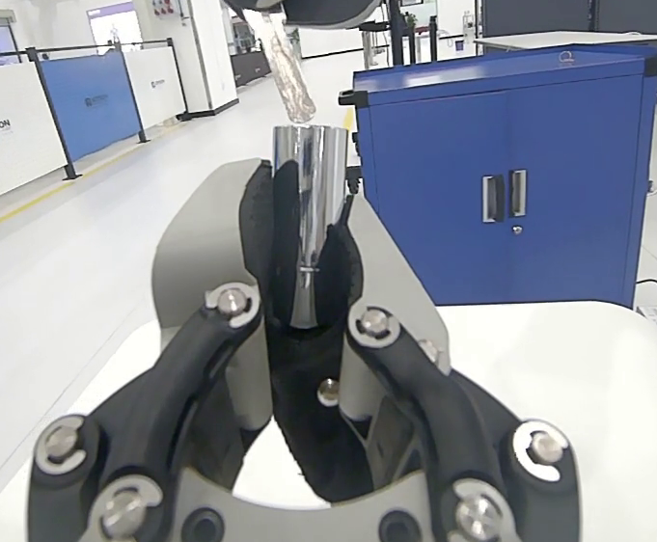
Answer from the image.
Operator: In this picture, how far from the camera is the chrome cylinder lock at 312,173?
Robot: 12 cm
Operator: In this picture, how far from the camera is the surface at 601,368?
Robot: 45 cm
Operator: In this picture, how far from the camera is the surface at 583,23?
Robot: 332 cm
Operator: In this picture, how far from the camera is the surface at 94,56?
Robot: 432 cm
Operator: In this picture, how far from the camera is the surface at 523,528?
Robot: 7 cm
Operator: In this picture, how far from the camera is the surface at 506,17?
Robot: 339 cm
